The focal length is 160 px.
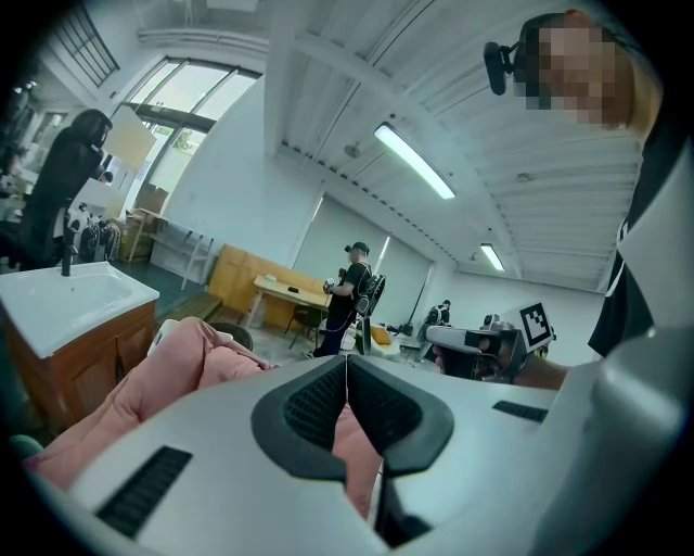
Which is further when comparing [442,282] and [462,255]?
[442,282]

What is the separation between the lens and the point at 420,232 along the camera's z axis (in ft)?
13.295

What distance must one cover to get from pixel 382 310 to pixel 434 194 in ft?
9.524

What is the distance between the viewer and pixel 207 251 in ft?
6.709

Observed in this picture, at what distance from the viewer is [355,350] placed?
316.6 centimetres

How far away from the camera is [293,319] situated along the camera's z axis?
9.122 ft

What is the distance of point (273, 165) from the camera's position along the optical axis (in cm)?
248.8

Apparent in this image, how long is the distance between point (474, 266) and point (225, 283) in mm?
6322

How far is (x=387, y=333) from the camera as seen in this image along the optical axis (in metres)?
3.587

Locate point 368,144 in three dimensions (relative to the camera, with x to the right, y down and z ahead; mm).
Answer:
(316, -1836, 1928)

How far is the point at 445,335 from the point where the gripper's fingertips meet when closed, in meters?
0.171

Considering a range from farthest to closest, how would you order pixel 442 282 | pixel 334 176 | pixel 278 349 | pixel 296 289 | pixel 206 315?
pixel 442 282 > pixel 334 176 > pixel 296 289 > pixel 278 349 > pixel 206 315

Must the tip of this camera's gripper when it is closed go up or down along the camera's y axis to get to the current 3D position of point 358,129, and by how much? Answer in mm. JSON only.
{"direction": "up", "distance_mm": 1951}

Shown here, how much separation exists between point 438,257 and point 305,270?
3.872m

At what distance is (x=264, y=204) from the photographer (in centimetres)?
254.3

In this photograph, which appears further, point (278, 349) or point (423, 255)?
point (423, 255)

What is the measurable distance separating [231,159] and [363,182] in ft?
8.071

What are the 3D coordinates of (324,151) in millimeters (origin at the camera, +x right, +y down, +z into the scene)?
(-346, -2084, 2347)

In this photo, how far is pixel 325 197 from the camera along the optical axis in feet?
10.198

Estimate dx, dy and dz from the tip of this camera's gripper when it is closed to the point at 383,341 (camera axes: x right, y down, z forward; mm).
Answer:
(790, 1328, 3182)

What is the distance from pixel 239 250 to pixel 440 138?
125.43 inches

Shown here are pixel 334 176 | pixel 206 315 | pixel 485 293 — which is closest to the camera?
pixel 206 315

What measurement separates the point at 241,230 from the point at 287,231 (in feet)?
2.639

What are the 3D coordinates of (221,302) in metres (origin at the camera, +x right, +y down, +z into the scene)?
(-1.984, 0.420, 2.258)

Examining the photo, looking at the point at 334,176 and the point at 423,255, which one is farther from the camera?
the point at 423,255

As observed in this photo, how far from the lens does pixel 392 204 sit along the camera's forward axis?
10.881 feet

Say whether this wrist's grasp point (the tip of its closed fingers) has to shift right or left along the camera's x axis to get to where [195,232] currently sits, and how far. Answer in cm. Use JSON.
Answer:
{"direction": "left", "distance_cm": 209.1}
